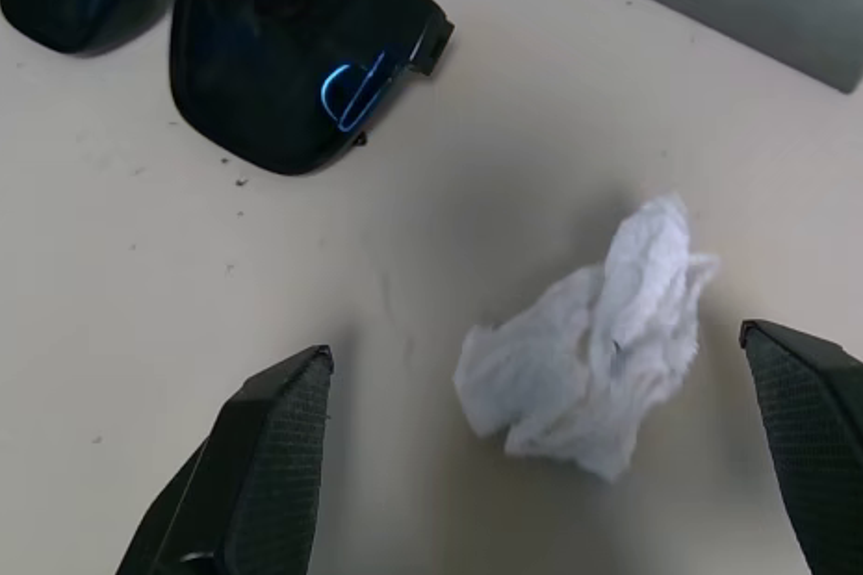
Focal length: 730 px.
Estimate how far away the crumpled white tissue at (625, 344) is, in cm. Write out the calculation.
Real size: about 4.9 cm
Edges: (507, 430), (705, 287)
Apparent size = sqrt((705 - 507)^2 + (430 - 287)^2) = 244 px
Distance = focal length * real size / apparent size = 730 * 4.9 / 244 = 14.7 cm
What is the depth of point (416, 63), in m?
0.171
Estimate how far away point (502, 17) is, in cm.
18.7
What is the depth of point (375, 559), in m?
0.142
